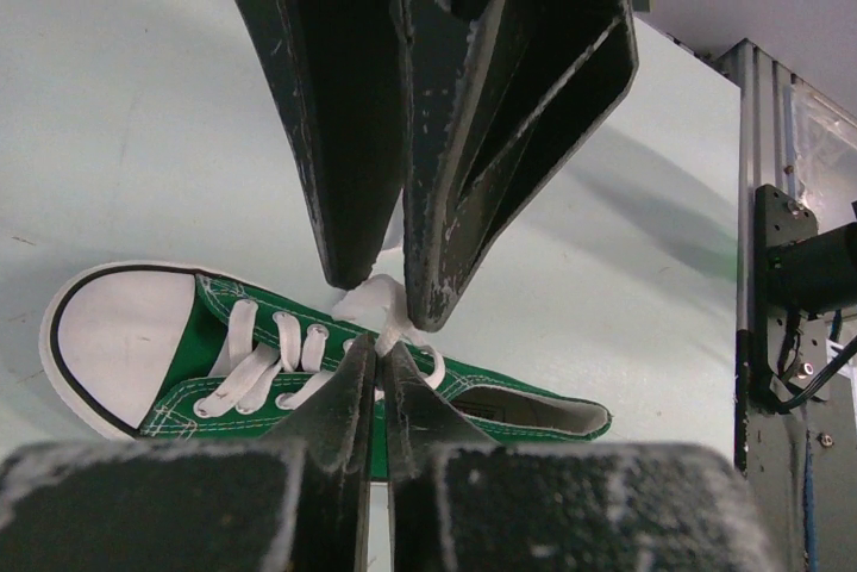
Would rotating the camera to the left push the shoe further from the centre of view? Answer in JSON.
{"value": "no"}

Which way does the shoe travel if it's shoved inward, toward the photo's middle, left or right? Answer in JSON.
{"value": "right"}

